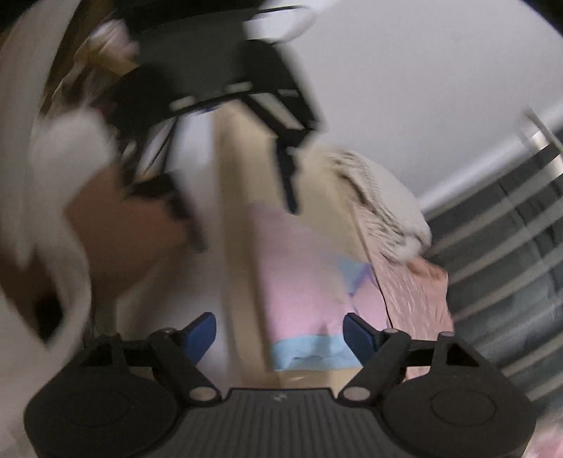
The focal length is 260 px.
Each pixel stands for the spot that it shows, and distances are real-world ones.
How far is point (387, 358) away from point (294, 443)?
45 mm

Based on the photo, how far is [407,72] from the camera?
20.00 inches

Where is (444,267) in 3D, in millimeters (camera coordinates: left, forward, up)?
(-608, 841, -44)

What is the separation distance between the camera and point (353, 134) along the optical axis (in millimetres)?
688

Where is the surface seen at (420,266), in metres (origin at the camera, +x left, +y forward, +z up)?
(-0.477, 0.805, -0.039)

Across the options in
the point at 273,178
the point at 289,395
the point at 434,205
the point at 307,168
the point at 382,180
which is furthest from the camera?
the point at 434,205

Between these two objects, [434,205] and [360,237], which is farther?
[434,205]

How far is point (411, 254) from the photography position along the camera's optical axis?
2.160 feet

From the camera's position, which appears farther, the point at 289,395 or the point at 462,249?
the point at 462,249

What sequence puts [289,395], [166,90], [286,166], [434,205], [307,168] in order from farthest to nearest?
1. [434,205]
2. [307,168]
3. [286,166]
4. [166,90]
5. [289,395]

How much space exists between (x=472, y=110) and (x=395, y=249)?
63.5 cm

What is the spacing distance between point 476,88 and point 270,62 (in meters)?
0.85

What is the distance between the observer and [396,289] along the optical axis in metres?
0.52

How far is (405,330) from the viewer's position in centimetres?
43.9

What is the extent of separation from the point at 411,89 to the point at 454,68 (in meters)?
0.17

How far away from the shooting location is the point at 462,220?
33.12 inches

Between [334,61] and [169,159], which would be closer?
[169,159]

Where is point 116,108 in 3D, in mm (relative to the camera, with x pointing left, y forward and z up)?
(104, 123, 93)

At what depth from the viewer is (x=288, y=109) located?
173 millimetres

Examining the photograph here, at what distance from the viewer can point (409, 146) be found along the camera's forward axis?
29.69 inches

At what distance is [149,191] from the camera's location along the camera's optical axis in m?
0.16

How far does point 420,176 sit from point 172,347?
107.0 centimetres

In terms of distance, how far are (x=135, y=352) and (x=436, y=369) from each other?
9.4 centimetres
